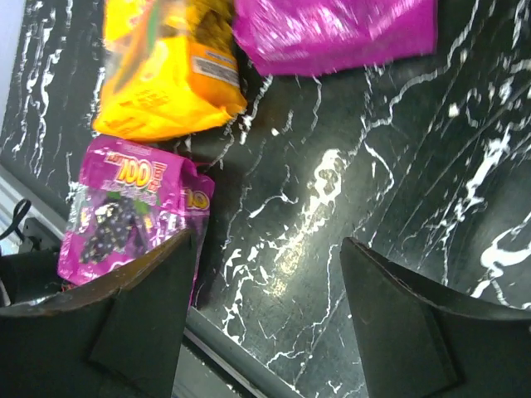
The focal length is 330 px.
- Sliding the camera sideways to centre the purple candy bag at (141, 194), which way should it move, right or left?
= left
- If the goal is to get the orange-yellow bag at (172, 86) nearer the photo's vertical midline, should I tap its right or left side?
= left
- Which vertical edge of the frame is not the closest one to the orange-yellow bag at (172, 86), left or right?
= right
